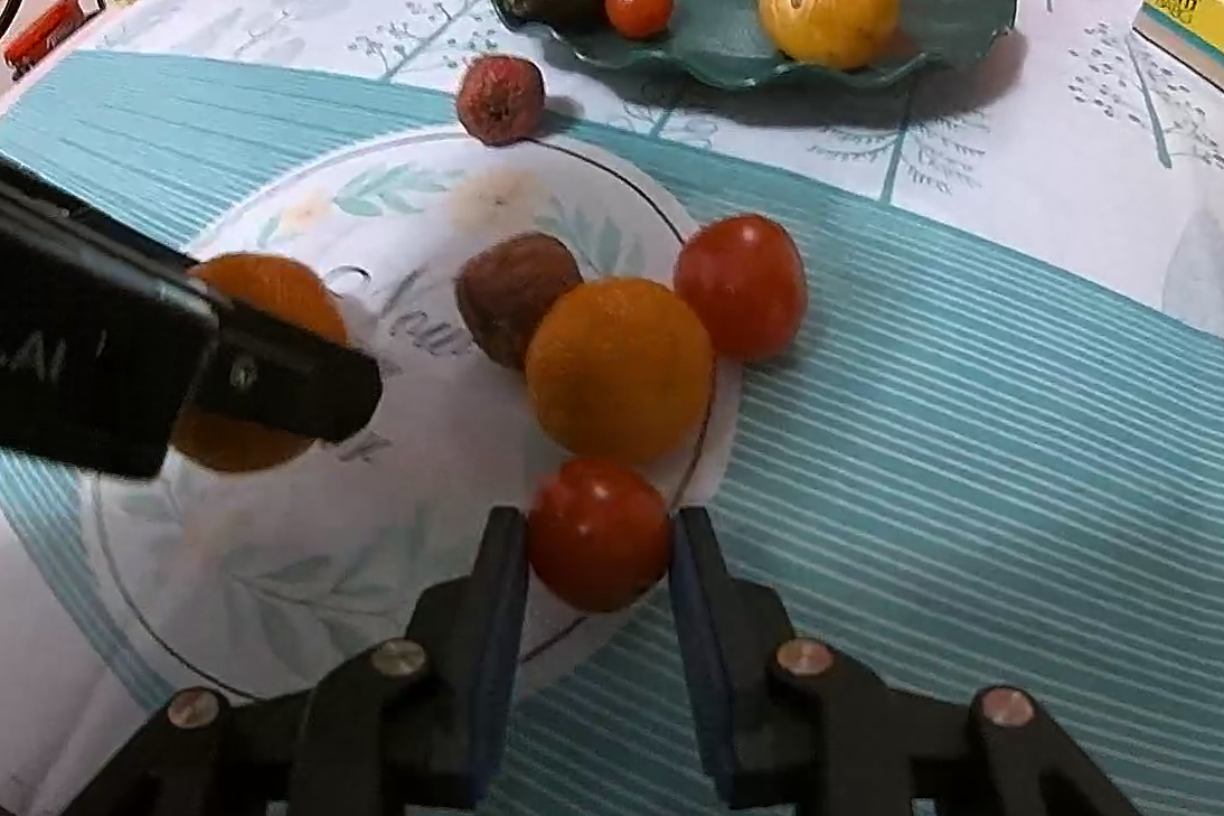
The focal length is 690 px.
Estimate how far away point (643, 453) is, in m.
0.139
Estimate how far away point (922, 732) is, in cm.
6.6
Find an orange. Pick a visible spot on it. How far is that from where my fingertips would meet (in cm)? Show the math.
Where the fingertips would meet: at (602, 537), depth ~ 12.9 cm
Orange: at (622, 353), depth ~ 13.3 cm
Ahead = object depth - fingertip depth = 13.3 - 12.9 = 0.4 cm
Right of the fingertips ~ 0.4 cm
Down from the fingertips ~ -3.6 cm
Total distance = sqrt(ahead**2 + right**2 + down**2) = sqrt(0.4**2 + 0.4**2 + (-3.6)**2) = 3.6 cm
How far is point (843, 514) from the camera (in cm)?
14.2
